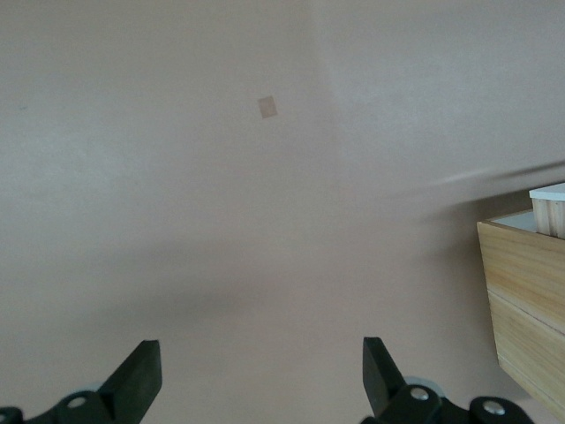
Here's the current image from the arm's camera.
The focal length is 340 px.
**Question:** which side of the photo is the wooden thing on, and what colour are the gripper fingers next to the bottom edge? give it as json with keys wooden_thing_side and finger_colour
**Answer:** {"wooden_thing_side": "right", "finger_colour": "black"}

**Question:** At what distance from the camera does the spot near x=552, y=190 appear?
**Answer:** ~40.4 centimetres

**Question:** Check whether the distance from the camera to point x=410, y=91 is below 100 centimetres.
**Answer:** yes

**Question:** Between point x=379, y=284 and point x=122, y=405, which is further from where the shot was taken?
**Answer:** point x=379, y=284

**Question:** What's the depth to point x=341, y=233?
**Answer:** ~54.5 centimetres

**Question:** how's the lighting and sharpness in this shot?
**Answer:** it's a bit dim and slightly soft, with gentle shadows on the pale surface.

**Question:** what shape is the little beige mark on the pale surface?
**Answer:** roughly square

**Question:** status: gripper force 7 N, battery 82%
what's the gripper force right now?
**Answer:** 7 N

